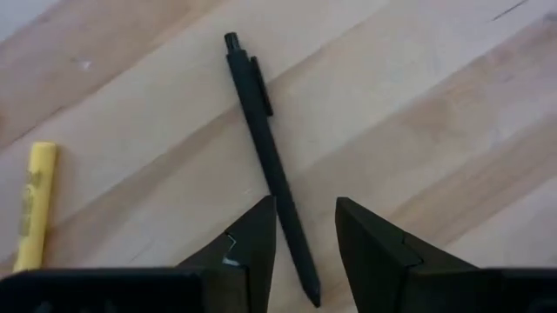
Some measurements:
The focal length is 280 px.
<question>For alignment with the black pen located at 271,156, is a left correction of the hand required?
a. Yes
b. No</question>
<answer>a</answer>
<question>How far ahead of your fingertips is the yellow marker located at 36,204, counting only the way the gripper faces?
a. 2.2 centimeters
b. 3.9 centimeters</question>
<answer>b</answer>
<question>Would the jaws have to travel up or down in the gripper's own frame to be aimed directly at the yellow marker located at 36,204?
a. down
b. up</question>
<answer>a</answer>
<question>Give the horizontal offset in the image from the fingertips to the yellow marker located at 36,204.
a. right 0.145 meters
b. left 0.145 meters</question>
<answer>b</answer>
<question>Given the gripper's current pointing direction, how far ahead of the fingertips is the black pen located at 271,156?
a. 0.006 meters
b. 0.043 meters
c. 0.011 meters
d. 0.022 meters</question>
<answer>b</answer>
